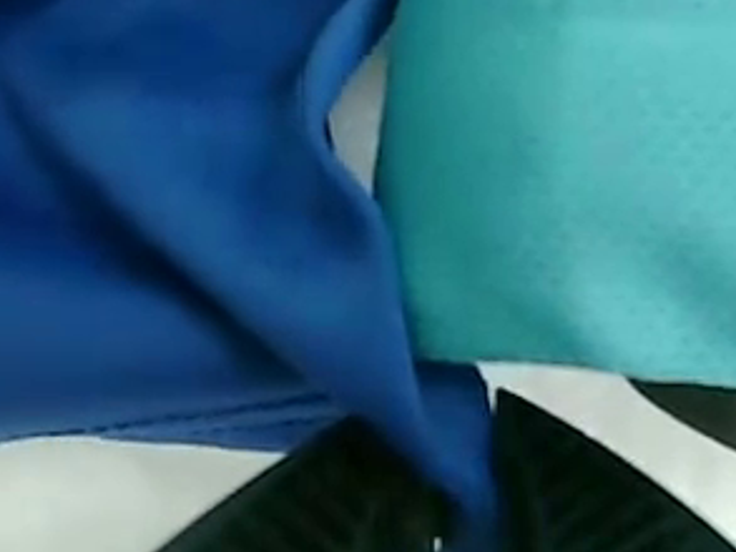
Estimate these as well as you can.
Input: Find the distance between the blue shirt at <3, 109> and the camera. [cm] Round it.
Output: 15 cm.
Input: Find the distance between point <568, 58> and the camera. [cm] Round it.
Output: 9 cm.
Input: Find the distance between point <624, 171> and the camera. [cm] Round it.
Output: 9 cm.
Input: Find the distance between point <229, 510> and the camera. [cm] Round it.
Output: 11 cm.
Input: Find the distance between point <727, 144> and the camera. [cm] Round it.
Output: 9 cm.
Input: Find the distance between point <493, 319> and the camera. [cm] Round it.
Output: 10 cm.
